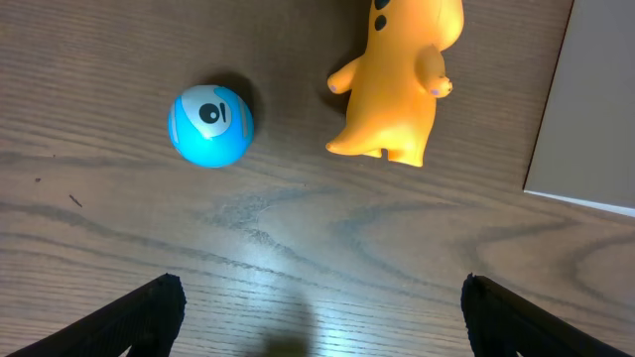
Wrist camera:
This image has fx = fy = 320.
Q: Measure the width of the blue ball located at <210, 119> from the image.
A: About 5.6cm.
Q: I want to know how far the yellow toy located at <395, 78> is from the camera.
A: About 20.9cm.
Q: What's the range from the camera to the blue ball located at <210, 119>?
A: About 20.7cm.
